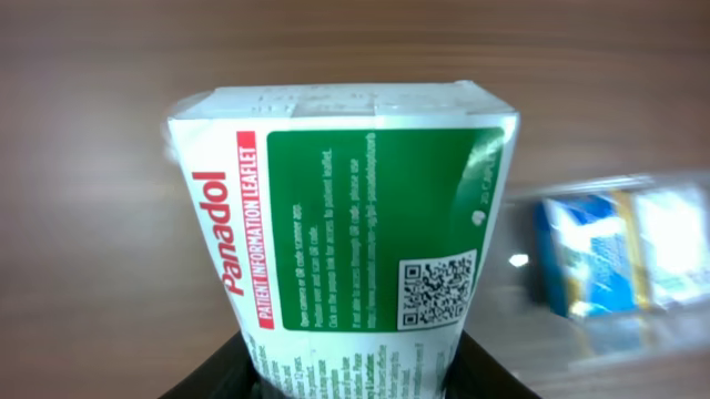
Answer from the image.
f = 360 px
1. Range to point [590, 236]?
about 32.4cm
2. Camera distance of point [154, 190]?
about 31.5cm
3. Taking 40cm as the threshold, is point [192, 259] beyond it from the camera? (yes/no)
no
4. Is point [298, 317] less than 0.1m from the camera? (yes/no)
yes
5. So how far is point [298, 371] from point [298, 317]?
about 1.3cm
